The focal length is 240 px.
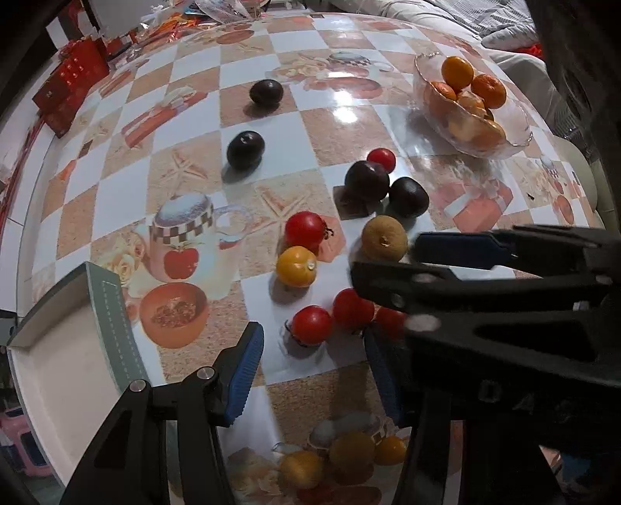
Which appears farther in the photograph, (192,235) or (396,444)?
(192,235)

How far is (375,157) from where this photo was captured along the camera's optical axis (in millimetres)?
140

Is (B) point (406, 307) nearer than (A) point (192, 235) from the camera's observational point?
Yes

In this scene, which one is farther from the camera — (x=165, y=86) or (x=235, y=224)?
(x=165, y=86)

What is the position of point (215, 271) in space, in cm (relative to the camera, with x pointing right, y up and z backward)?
(-5.8, -0.3, -13.5)

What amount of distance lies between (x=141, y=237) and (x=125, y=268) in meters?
0.03

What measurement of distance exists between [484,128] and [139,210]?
258 millimetres

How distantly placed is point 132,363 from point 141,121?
22.3 centimetres

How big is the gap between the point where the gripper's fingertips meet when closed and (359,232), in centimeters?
6.3

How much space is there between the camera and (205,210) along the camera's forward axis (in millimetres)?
143

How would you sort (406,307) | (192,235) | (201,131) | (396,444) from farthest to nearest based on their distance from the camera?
(201,131) > (192,235) > (396,444) > (406,307)

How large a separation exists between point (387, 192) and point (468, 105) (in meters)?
0.12

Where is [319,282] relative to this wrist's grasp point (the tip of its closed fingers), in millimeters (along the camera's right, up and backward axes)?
(4, 25, -5)

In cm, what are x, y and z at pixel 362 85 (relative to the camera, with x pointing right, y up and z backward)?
(4.8, 17.4, -18.1)

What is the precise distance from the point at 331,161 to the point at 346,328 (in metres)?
0.11

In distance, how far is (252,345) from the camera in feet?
0.32

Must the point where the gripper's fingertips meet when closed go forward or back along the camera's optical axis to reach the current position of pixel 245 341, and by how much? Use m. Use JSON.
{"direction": "back", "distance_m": 0.034}

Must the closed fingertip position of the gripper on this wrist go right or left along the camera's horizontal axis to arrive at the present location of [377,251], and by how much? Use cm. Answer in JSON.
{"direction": "right", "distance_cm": 3.4}

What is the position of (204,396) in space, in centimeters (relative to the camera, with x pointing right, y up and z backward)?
(-3.5, -4.2, -6.3)

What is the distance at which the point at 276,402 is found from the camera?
119 millimetres

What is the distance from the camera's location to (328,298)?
0.439 feet

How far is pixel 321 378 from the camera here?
0.403 feet

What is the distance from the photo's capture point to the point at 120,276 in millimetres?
130

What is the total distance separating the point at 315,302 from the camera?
133mm

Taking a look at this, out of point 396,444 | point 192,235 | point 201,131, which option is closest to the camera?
point 396,444

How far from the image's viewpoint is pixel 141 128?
0.530ft

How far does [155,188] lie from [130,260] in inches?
2.26
